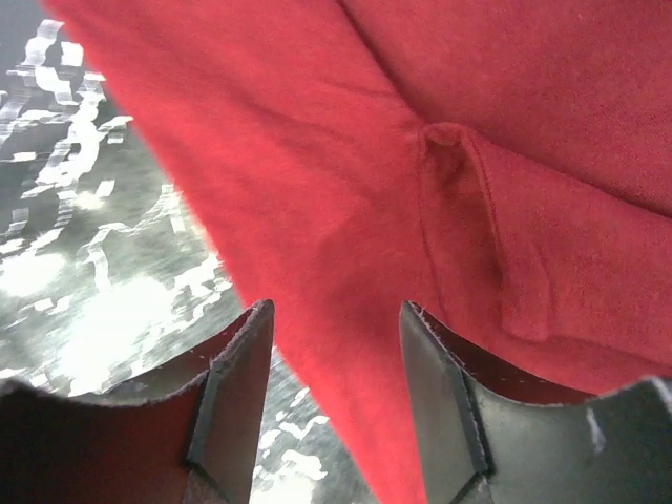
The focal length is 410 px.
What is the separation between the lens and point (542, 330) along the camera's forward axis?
0.161 metres

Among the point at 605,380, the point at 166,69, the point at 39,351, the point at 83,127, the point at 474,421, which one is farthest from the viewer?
the point at 39,351

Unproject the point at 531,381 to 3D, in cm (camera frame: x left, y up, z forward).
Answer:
(-3.6, -2.4, 7.7)

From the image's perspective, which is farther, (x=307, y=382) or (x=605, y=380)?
(x=307, y=382)

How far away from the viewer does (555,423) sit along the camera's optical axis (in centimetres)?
4.5

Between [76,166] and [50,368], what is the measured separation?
0.438 feet

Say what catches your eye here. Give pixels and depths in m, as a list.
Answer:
- small folded hem (462, 210): 0.163 m

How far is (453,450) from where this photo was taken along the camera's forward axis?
0.082m

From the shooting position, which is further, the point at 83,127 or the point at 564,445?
the point at 83,127

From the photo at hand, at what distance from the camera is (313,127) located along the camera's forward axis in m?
0.175

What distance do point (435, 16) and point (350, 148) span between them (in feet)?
0.190

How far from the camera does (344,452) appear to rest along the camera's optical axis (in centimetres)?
20.7

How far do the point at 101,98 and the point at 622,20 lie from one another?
0.224 metres

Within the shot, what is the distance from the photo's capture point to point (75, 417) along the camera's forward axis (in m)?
0.043

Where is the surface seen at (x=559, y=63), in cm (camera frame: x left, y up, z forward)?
(-7.7, 6.8, 14.4)

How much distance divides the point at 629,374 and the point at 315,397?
13.4 cm

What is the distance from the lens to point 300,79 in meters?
0.173

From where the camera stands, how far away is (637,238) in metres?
0.146
